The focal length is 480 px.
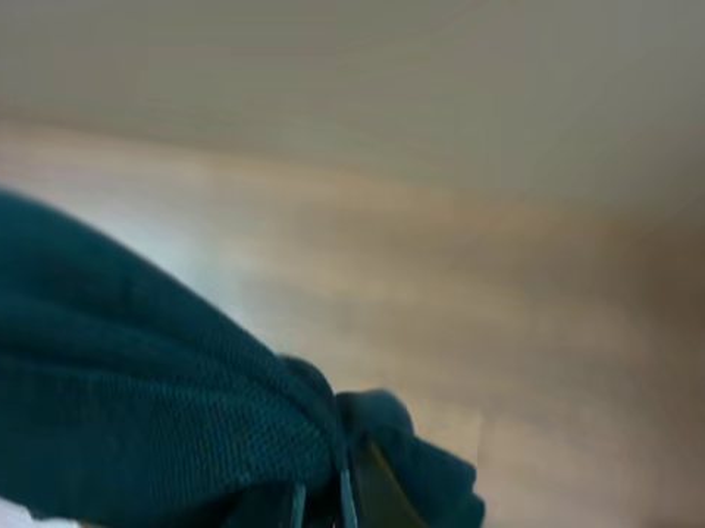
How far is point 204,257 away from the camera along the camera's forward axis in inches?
24.55

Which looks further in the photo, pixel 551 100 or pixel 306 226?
pixel 306 226

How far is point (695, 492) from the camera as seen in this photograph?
0.461m

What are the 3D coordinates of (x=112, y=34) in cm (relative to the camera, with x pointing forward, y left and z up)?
(55.5, 28.9, 27.7)

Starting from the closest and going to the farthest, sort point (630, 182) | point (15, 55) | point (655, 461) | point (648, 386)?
point (655, 461) < point (648, 386) < point (630, 182) < point (15, 55)

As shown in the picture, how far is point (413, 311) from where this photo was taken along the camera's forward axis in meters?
0.570

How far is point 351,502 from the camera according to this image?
0.061 meters

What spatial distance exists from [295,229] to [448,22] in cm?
31.1

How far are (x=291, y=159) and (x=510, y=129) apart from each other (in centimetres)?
30.0

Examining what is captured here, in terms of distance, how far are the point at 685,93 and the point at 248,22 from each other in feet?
1.434

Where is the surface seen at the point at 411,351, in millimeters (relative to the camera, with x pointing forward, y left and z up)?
(544, -67, -99)

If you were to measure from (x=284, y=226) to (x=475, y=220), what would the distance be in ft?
0.834

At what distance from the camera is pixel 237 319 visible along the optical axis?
22.59 inches

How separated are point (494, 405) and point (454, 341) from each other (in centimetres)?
8.1

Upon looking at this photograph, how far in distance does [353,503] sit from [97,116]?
79.1 centimetres

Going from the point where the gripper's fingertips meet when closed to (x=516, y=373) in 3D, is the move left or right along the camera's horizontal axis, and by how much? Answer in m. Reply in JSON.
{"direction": "right", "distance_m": 0.183}

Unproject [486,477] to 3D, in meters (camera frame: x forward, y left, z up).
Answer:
(0.473, -0.132, -0.210)

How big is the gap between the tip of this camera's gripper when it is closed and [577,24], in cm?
46.0

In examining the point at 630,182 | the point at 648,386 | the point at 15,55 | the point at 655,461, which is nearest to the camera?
the point at 655,461

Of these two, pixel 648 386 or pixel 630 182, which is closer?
pixel 648 386

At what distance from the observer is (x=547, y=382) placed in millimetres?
521

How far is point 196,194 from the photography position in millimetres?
682

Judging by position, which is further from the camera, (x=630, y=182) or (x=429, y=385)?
(x=630, y=182)

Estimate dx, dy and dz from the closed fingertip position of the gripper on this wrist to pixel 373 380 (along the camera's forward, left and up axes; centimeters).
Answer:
(43.3, -2.7, -9.4)

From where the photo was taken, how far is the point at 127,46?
1.857 ft

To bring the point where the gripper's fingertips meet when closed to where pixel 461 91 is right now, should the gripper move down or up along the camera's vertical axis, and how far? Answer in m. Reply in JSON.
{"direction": "up", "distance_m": 0.221}

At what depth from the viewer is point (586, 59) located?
1.483 feet
